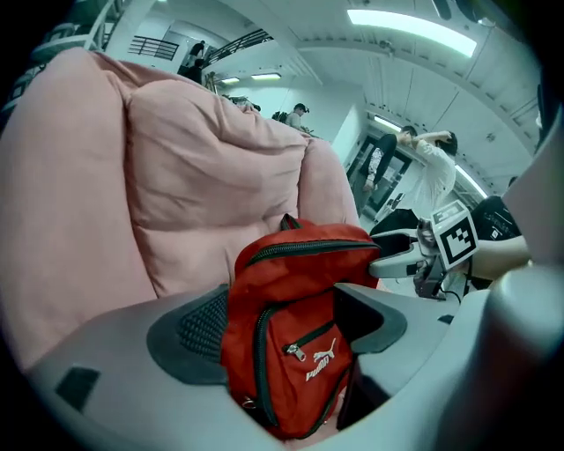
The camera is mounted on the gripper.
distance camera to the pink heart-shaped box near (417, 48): Not visible.
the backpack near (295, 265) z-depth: 16 cm.
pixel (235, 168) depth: 18 cm.
